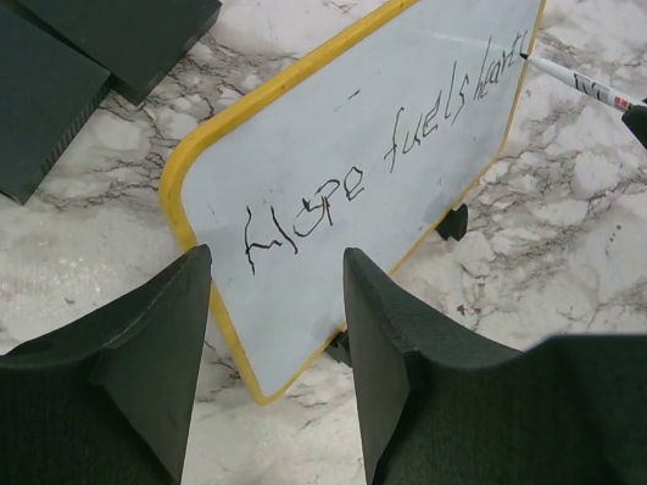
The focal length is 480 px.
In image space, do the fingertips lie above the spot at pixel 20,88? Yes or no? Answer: no
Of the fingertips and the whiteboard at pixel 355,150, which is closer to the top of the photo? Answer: the whiteboard at pixel 355,150
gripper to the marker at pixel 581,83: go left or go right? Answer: right
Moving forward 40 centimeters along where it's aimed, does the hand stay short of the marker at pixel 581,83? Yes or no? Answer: no
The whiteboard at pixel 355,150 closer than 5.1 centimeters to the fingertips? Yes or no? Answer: no
